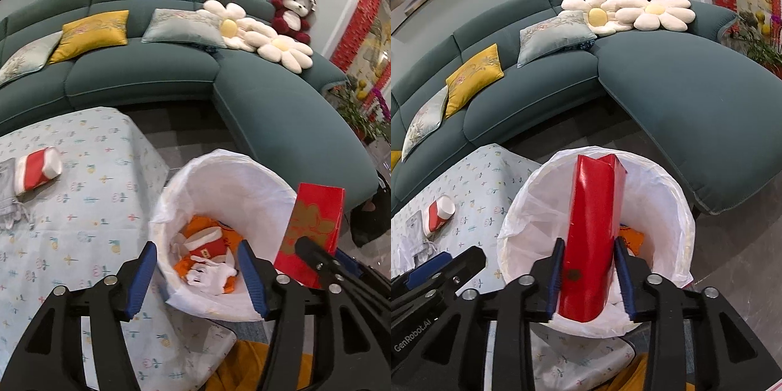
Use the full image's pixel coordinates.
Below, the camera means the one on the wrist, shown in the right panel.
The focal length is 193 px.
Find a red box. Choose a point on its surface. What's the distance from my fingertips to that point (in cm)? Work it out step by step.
Where the fingertips would meet: pixel (589, 249), depth: about 12.9 cm
Red box: pixel (593, 236), depth: about 10.0 cm
Forward = object depth - fingertip depth = 10.0 - 12.9 = -2.9 cm
Right of the fingertips: about 0.2 cm
Down from the fingertips: about -1.6 cm
Distance = sqrt(forward^2 + right^2 + down^2) = sqrt((-2.9)^2 + 0.2^2 + (-1.6)^2) = 3.3 cm
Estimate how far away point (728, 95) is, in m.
0.372
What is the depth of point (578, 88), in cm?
76.6
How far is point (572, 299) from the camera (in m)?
0.094
